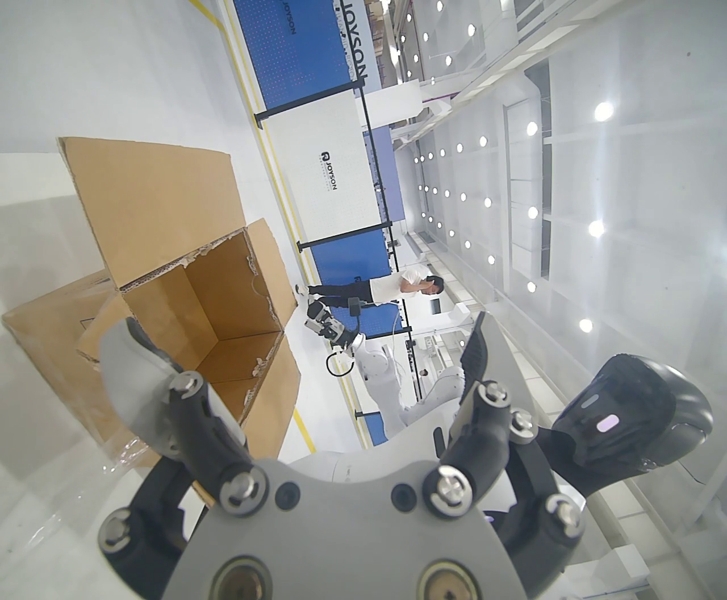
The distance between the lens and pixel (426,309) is 6.9 m.
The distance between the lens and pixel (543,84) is 4.7 m.
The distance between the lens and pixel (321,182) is 2.9 m.
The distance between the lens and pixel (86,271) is 0.3 m.
